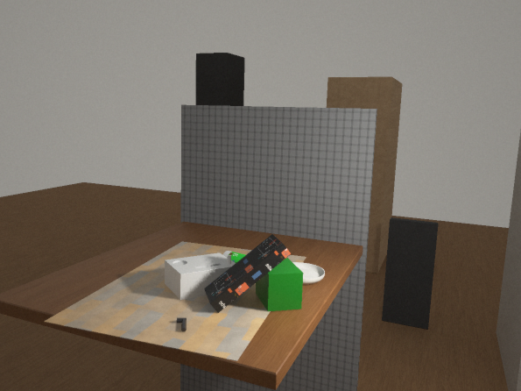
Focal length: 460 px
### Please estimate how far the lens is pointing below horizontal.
10°.

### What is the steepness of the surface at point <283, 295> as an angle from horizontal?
90°.

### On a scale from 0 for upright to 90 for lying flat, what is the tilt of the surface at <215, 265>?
88°.

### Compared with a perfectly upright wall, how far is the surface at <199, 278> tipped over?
0°.

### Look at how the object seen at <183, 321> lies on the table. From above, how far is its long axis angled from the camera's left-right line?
82°.

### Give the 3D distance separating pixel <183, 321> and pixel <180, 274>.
127 millimetres.

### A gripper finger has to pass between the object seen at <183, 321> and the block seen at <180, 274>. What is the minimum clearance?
100 millimetres.

